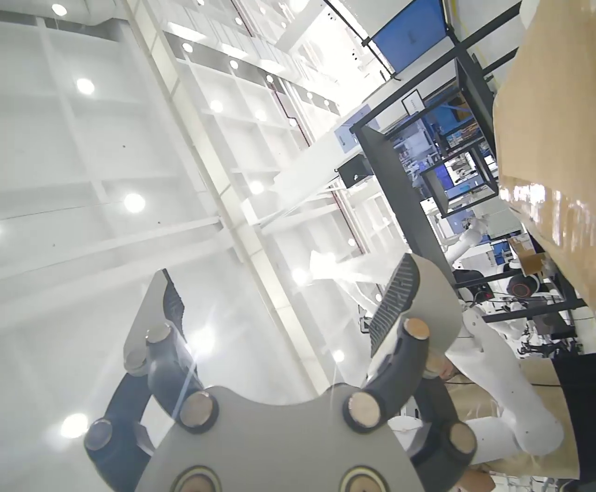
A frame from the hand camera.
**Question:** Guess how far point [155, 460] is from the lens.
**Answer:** About 4.7 centimetres

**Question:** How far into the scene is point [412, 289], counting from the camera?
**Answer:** About 8.6 centimetres

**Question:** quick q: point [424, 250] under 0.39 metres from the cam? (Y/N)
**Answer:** N

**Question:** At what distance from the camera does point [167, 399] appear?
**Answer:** About 6.1 centimetres

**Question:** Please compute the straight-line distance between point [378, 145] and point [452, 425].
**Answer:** About 92.3 centimetres

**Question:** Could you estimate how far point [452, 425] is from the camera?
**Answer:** About 6.2 centimetres

